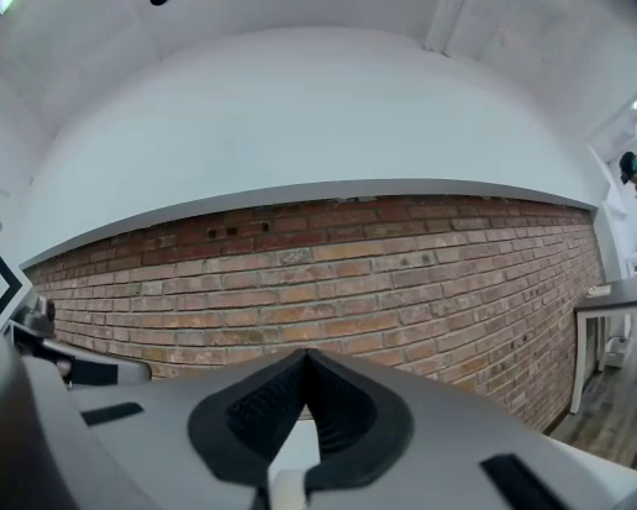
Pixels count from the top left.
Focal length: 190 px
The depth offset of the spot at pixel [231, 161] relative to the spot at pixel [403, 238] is -11 cm.
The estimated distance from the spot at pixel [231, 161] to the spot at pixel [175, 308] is 53 cm.
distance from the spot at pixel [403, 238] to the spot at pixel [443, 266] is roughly 18 cm
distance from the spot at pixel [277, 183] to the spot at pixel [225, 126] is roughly 36 cm
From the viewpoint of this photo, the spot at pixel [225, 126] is 57 cm away.
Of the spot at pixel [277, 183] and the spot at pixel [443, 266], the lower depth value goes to the spot at pixel [277, 183].
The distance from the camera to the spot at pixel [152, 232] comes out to 59 cm.
